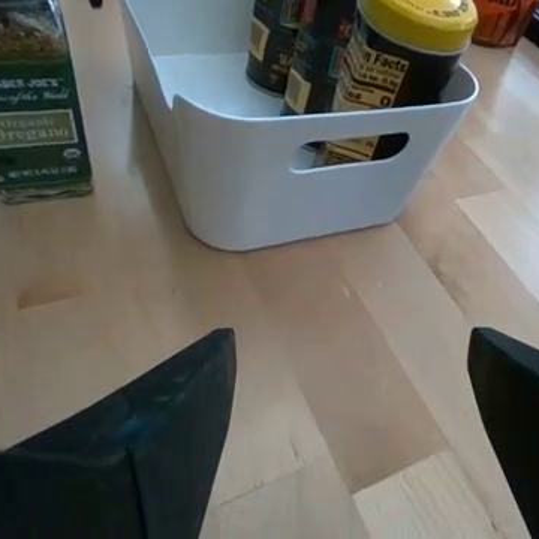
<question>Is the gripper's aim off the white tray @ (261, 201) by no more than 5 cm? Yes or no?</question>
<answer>Yes.</answer>
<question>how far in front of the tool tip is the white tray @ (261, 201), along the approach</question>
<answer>Approximately 11 cm.</answer>
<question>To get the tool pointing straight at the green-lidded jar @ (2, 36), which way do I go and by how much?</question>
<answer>12 cm left and 7 cm up.</answer>
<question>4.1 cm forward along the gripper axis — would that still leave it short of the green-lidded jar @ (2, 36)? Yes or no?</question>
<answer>Yes.</answer>
